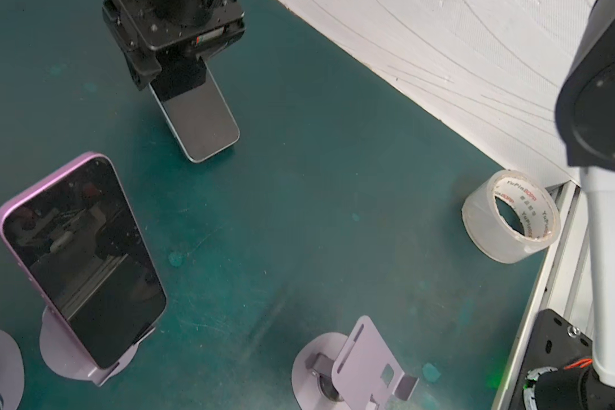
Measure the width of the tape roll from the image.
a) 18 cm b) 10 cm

b

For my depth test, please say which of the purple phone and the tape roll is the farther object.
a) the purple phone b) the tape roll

b

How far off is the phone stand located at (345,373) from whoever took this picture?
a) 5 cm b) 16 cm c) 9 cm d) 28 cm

d

